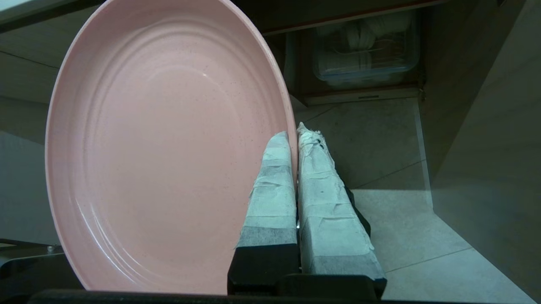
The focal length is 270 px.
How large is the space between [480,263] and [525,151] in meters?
0.818

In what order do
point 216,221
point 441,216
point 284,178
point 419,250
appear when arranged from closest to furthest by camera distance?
point 284,178, point 216,221, point 441,216, point 419,250

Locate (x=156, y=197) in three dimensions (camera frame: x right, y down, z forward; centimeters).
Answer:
(-8.3, 3.1, 19.4)

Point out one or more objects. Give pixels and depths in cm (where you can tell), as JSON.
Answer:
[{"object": "dish", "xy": [168, 143], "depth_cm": 18.8}, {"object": "clear storage box", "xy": [367, 46]}]

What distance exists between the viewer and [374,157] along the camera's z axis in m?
1.063

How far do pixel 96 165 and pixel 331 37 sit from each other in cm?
83.6

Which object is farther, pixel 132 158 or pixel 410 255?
pixel 410 255

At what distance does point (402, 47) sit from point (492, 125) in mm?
490

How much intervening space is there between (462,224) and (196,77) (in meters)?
0.684

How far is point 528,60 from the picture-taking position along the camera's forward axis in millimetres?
287

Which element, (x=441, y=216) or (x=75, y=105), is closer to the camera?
(x=75, y=105)

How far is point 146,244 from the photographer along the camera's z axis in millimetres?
196

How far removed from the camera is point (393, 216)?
102.3 centimetres

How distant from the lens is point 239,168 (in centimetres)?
17.0

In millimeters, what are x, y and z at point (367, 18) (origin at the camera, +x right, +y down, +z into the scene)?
(286, -406, 808)

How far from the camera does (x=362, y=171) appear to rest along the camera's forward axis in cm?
107.5

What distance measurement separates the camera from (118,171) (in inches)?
7.94

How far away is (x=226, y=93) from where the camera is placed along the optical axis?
17.0cm
